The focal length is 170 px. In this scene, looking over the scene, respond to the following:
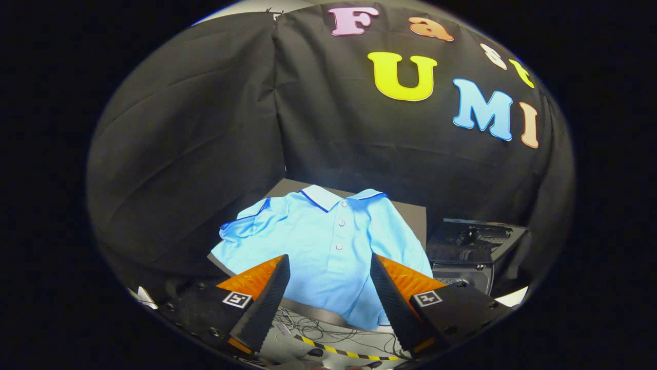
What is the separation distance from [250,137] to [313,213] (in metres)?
0.63

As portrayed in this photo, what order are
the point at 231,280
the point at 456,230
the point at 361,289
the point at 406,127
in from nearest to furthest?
the point at 231,280
the point at 361,289
the point at 456,230
the point at 406,127

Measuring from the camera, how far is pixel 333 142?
822 mm

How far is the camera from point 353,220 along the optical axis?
292mm

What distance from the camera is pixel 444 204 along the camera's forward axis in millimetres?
847

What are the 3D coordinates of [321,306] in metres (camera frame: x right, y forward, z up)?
(-0.016, 0.185, -0.185)

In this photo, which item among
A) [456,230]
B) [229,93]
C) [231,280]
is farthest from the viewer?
[229,93]

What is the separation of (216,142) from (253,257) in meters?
0.62

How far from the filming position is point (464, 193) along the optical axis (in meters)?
0.75

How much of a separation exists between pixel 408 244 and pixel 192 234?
92.0 centimetres

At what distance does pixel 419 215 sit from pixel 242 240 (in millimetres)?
374

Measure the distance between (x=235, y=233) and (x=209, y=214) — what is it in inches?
23.29

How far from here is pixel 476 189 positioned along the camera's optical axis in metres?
0.70

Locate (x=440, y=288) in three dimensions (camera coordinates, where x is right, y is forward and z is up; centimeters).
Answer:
(6.2, 6.7, -6.4)

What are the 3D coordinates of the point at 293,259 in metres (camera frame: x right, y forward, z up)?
(-0.064, 0.244, -0.123)

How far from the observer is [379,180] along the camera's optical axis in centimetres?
91.7

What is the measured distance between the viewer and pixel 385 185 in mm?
925

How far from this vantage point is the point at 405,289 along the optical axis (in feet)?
0.27

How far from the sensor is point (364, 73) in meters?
0.57

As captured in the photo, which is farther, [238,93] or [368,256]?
[238,93]

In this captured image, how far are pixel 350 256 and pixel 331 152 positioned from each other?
709mm

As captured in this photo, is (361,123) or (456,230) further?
(361,123)
